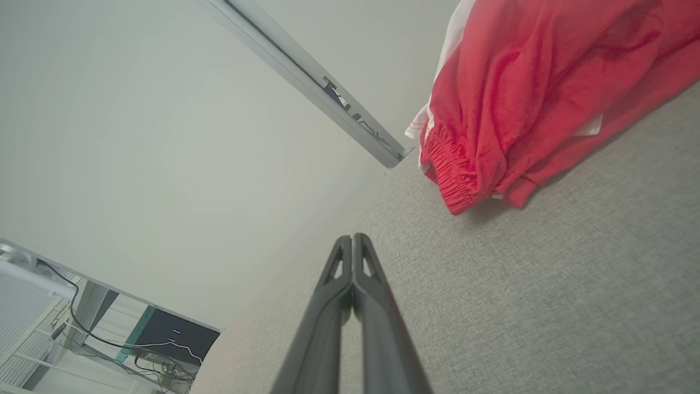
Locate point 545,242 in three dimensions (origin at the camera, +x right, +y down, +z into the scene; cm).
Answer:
(11.6, 1.4, 15.8)

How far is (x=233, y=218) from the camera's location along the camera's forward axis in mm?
794

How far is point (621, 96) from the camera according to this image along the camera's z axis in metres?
0.160

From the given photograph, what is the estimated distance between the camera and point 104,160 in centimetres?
66.6

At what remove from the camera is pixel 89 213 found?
2.432 feet

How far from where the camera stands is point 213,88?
0.601 m

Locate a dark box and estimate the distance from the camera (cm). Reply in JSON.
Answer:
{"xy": [164, 339], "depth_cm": 138.0}

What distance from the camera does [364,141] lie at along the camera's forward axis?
67.8 centimetres

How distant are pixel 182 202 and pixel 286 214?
0.950ft

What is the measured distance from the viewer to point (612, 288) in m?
0.123

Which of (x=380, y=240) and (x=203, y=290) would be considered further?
(x=203, y=290)

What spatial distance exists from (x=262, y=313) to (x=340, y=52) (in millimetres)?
555

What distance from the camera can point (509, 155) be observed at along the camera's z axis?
0.601 ft

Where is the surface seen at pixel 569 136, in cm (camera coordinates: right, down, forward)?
(14.2, -5.4, 17.1)

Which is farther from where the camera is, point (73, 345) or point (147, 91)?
point (73, 345)

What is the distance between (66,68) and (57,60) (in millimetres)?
22

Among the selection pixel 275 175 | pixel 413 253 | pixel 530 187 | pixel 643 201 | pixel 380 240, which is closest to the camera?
pixel 643 201

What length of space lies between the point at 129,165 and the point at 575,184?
2.901 feet
